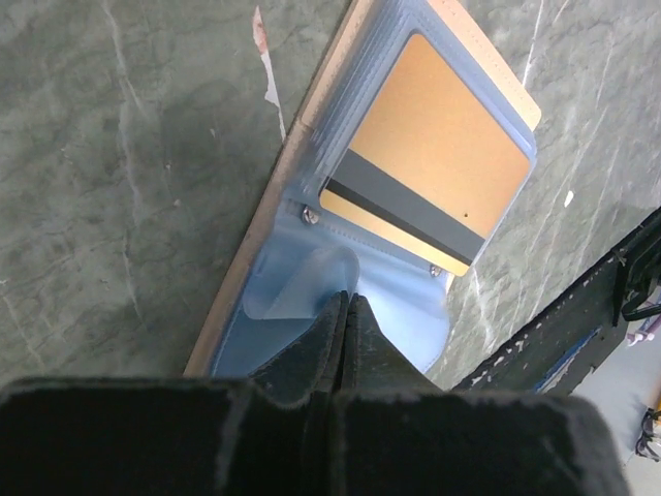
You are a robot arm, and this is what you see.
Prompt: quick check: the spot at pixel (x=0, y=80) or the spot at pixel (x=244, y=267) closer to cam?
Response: the spot at pixel (x=0, y=80)

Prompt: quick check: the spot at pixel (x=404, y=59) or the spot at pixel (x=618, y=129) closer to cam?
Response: the spot at pixel (x=404, y=59)

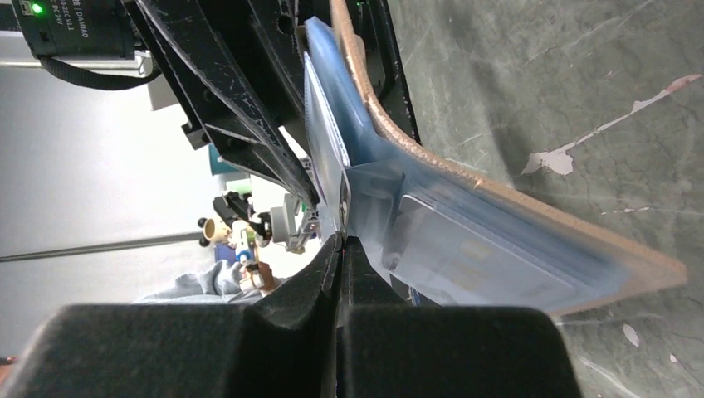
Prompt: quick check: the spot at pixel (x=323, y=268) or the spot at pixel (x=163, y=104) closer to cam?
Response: the spot at pixel (x=323, y=268)

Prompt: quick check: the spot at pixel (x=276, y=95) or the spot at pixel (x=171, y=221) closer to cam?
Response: the spot at pixel (x=276, y=95)

